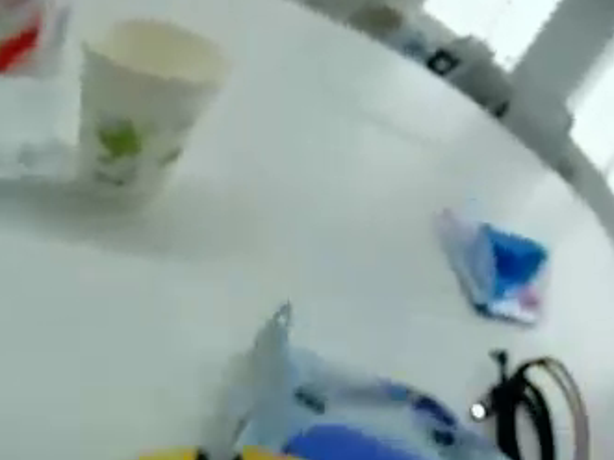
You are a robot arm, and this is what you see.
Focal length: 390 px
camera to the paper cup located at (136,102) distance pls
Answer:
139 mm
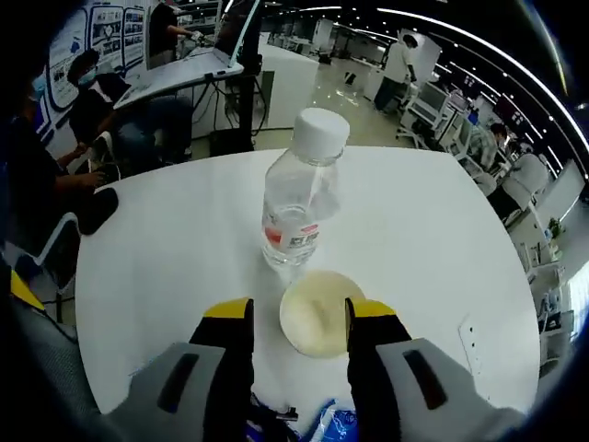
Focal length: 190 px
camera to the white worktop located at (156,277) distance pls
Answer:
180 mm
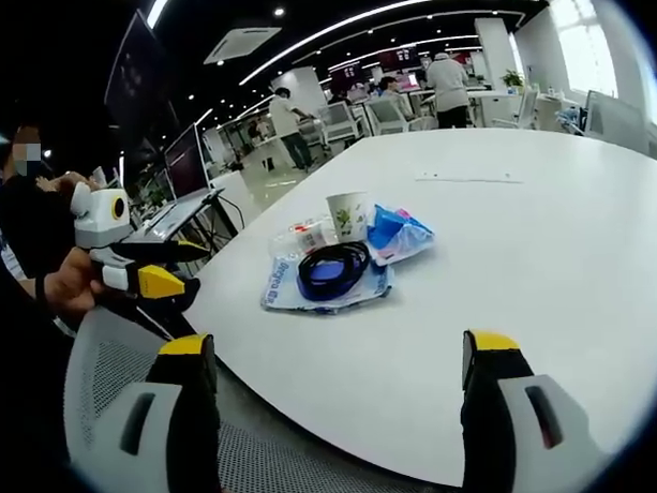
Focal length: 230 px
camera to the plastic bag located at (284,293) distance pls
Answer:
360 mm
